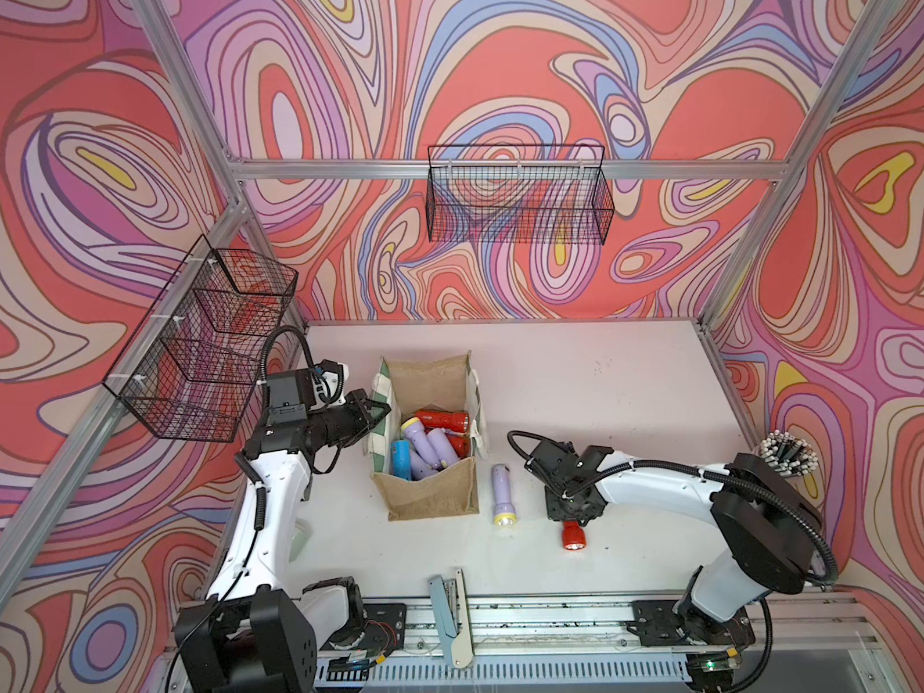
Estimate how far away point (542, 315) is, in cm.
126.2
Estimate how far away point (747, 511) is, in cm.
45.8
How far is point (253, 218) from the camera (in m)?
0.981
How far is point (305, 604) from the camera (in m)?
0.566
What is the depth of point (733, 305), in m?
1.149
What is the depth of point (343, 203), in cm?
98.5
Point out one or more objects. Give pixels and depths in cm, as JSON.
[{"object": "long purple flashlight", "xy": [435, 442], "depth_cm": 88.6}, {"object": "burlap tote bag", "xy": [425, 452], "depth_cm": 89.7}, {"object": "blue flashlight", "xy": [401, 456], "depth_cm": 85.6}, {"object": "blue beige stapler tool", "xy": [450, 595], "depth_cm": 76.2}]
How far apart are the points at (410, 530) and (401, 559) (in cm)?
49.4
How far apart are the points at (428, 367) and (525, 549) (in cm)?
40.5
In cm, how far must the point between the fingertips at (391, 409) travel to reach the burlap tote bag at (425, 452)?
15.2
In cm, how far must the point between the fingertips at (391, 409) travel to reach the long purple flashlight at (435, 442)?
14.2
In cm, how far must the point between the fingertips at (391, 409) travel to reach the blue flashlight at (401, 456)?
11.8
